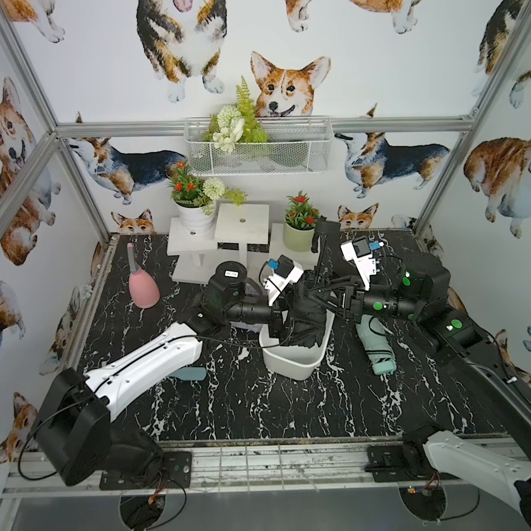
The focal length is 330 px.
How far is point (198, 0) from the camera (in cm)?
74.3
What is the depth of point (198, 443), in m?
0.801
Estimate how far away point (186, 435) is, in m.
0.807
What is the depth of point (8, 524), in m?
0.695
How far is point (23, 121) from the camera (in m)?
0.832
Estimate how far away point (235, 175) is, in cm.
93.4
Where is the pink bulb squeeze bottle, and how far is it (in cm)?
(144, 292), 99.8 cm
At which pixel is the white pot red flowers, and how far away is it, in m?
(194, 202), 0.905 m
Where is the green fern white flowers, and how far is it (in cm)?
(231, 126), 80.7 cm
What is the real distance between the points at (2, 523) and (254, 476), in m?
0.535
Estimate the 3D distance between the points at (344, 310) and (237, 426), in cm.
44.4
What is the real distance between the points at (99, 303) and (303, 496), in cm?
78.7
